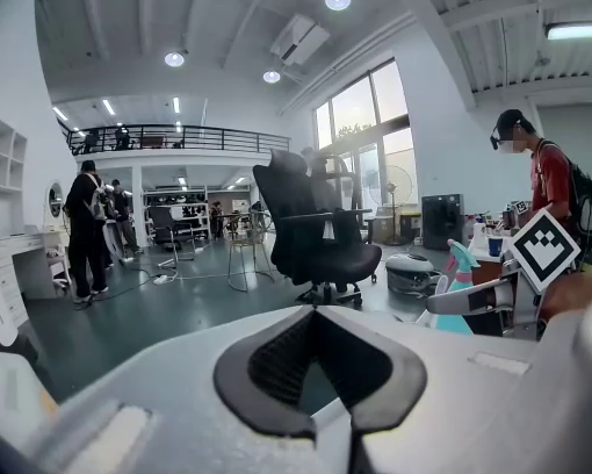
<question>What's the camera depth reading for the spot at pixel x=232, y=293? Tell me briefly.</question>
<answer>The depth is 5.4 ft.</answer>
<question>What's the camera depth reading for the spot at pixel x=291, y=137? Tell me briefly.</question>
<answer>The depth is 19.7 ft.</answer>
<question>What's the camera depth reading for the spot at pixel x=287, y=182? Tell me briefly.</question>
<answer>The depth is 3.6 ft.</answer>
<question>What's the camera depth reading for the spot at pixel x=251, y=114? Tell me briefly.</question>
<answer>The depth is 17.0 ft.</answer>
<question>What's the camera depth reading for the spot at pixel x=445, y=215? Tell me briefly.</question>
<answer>The depth is 6.9 ft.</answer>
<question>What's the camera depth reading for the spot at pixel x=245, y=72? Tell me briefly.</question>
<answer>The depth is 13.9 ft.</answer>
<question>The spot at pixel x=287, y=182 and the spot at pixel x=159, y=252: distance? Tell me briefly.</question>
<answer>About 12.5 ft apart.</answer>
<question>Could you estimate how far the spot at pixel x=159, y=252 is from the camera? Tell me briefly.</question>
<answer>Roughly 11.2 ft.</answer>
